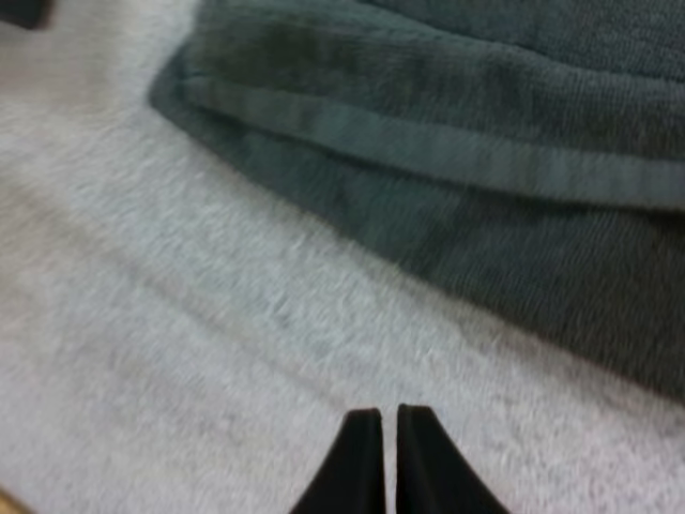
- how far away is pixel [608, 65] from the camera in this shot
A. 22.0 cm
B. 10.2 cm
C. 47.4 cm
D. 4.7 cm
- A
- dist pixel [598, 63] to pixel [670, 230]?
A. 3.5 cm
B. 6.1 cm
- B
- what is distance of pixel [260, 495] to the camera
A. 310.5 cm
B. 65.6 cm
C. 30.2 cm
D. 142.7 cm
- C
